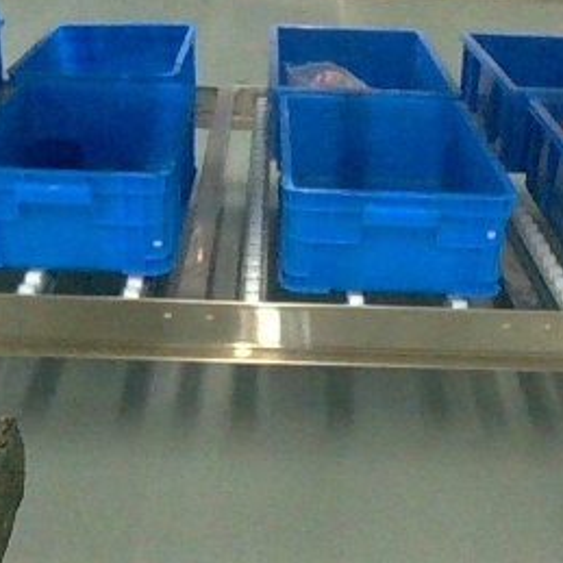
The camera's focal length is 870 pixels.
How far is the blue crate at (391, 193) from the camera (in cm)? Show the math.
True size ~ 31.4 cm
Opposite edges: (281, 191), (513, 197)
Size in pixels = sqrt((513 - 281)**2 + (197 - 191)**2) = 232 px
Depth = focal length * true size / size in pixels = 870 * 31.4 / 232 = 117.8 cm
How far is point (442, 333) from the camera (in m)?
1.203
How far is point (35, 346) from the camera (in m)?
1.205
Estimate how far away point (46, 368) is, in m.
1.577
